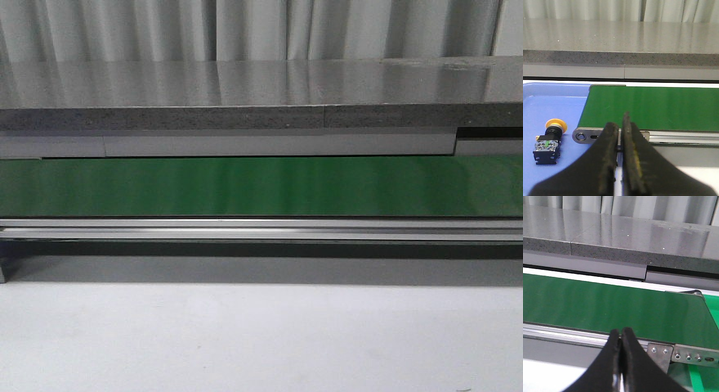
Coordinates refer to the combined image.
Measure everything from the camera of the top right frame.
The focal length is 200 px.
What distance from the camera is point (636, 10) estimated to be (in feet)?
3.545

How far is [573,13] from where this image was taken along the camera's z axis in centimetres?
110.0

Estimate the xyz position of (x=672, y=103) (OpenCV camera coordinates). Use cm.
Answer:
(9.5, 1.1, 37.3)

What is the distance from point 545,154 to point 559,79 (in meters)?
0.338

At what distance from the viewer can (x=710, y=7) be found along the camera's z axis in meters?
1.078

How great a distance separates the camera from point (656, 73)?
0.607m

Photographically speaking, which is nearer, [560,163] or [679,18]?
[560,163]

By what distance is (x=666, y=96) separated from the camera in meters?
0.399

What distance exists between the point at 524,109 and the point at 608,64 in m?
0.254

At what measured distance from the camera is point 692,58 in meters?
0.577

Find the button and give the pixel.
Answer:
(548, 144)

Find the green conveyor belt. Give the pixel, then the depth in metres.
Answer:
(666,107), 0.359 metres

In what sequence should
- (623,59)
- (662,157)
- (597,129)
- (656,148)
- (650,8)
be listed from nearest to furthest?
1. (662,157)
2. (597,129)
3. (656,148)
4. (623,59)
5. (650,8)

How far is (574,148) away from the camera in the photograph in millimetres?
364

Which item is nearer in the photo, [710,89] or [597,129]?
[597,129]

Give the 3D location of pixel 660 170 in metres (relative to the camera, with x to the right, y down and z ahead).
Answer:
(0.014, 0.025, 0.070)

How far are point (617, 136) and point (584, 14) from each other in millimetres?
1126

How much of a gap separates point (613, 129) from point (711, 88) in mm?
378

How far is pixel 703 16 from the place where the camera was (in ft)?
3.599
